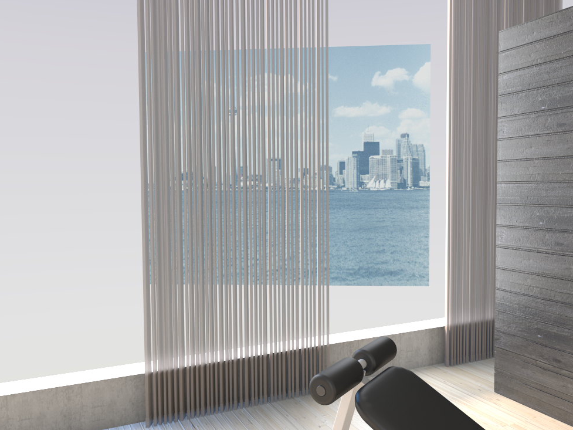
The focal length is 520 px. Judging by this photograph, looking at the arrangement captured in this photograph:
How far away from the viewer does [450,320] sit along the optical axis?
360cm

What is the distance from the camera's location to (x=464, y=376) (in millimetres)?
3410

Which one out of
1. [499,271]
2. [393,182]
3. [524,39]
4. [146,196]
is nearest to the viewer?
[146,196]

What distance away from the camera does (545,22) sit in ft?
9.04

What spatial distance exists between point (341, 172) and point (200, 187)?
29697 mm

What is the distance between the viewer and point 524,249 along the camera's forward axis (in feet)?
9.59

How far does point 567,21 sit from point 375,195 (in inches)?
1169

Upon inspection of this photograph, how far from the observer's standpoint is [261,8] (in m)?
2.88

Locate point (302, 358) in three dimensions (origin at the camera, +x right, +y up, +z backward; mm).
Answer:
(97, -853, -3090)

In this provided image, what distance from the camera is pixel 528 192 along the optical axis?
2.88m

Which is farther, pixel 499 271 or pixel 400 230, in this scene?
pixel 400 230

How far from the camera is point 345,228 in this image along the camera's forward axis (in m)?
32.3

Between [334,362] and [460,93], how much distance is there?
1977 mm

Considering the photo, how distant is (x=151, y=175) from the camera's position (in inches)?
105

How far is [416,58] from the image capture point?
31399mm

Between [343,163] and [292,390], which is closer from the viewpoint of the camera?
[292,390]

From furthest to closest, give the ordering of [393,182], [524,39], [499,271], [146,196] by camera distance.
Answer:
1. [393,182]
2. [499,271]
3. [524,39]
4. [146,196]

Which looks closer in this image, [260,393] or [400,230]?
[260,393]

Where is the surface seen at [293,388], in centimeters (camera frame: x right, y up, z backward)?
(4, -102, -307)

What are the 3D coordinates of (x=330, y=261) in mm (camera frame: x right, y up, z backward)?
(2742, -2891, -32475)

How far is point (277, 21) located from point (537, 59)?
56.4 inches

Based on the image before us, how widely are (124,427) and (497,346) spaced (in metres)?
2.17

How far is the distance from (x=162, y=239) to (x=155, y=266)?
0.53ft
